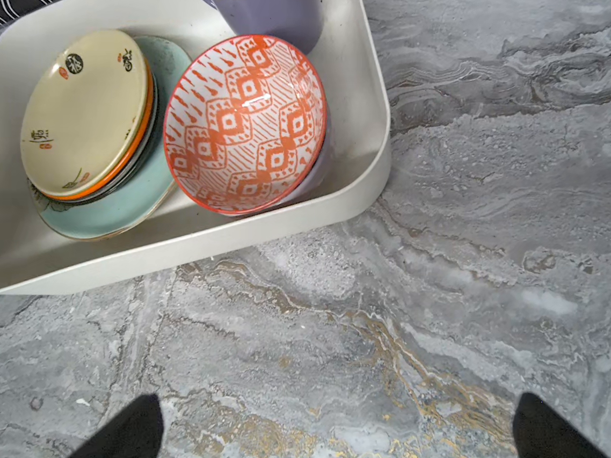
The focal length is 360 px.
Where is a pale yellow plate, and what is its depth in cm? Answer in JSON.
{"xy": [85, 111], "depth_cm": 34.7}
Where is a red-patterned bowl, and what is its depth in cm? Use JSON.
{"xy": [244, 122], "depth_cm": 29.4}
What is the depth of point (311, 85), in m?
0.248
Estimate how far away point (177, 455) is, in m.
0.279
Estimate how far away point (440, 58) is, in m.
0.314
